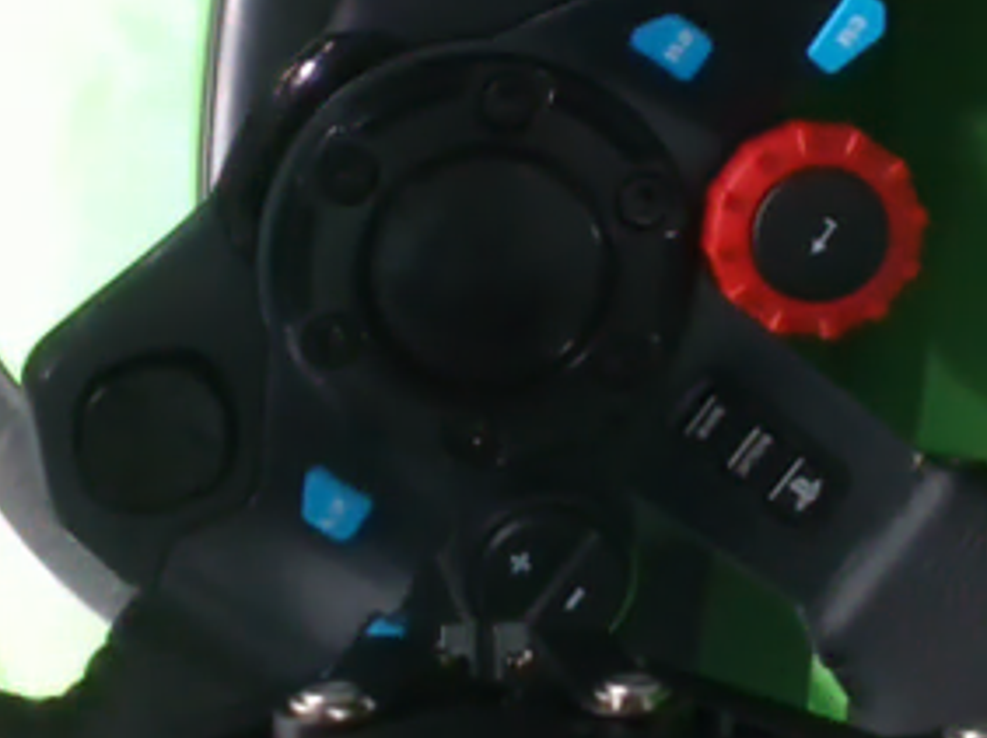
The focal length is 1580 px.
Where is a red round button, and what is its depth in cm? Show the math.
Position in the image: (803, 148)
Endpoints: (726, 165), (899, 291)
Size in the image = sqrt((899 - 726)^2 + (291 - 165)^2) = 214 px
Real size ≈ 3.6 cm
Distance from the camera = focal length * real size / size in the image = 1580 * 3.6 / 214 = 26.6 cm
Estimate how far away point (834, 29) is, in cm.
25.5
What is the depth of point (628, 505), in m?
0.27
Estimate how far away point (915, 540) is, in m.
0.27
